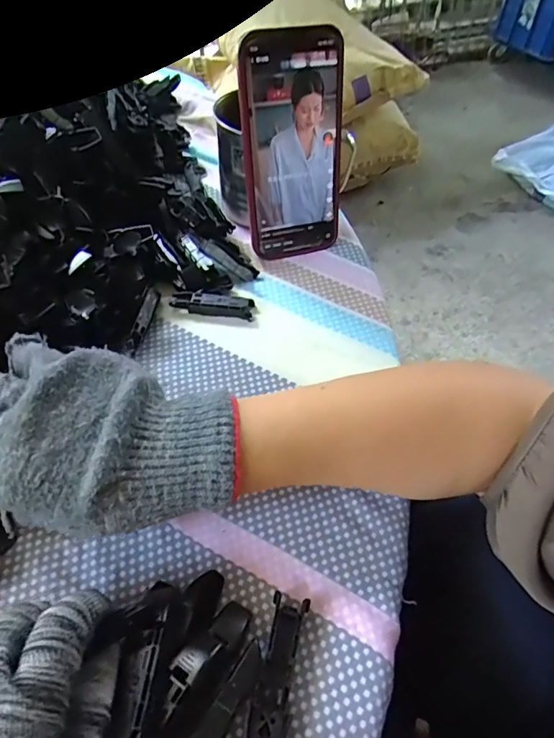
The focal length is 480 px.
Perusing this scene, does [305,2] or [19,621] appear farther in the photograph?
[305,2]

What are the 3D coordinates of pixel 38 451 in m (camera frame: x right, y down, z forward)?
(-0.107, 0.037, 0.217)

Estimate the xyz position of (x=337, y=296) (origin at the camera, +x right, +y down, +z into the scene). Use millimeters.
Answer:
(49, -58, 389)

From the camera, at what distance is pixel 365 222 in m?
1.878

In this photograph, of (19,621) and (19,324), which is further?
(19,324)

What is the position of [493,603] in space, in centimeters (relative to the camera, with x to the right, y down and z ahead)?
(13.9, 15.0, 30.9)

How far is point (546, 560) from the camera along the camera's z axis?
24.3cm

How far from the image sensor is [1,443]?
0.711 ft

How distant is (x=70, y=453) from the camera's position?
8.68 inches

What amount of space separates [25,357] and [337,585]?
202 mm

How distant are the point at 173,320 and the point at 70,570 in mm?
186

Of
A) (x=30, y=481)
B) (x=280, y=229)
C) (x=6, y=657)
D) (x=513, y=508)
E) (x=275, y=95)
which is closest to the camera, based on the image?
(x=6, y=657)

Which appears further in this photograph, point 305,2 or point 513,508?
point 305,2

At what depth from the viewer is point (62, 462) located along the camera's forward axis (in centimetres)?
21.8

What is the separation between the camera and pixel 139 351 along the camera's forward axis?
1.147ft

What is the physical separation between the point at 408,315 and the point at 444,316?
0.353 feet

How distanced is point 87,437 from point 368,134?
1766 millimetres

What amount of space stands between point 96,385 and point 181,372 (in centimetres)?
10.1

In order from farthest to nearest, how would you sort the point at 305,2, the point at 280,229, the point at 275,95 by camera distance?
the point at 305,2 → the point at 280,229 → the point at 275,95

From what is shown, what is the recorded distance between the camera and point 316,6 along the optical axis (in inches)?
59.59

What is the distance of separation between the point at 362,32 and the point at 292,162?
1.374 meters

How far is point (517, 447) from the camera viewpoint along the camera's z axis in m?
0.259

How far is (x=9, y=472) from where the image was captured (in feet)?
0.697
